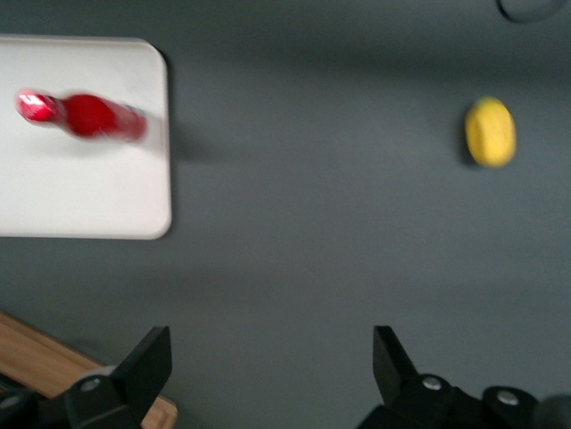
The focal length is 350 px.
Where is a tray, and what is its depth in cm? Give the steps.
Location: (80, 188)
Endpoints: (86, 38), (86, 238)
Size in pixels = 238 − 38 = 200 px
Actual size ≈ 27.4 cm
Depth = focal length × actual size ÷ size in pixels = 350 × 27.4 ÷ 200 = 48.0 cm
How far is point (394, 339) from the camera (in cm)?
12.3
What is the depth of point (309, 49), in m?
0.469
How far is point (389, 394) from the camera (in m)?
0.109
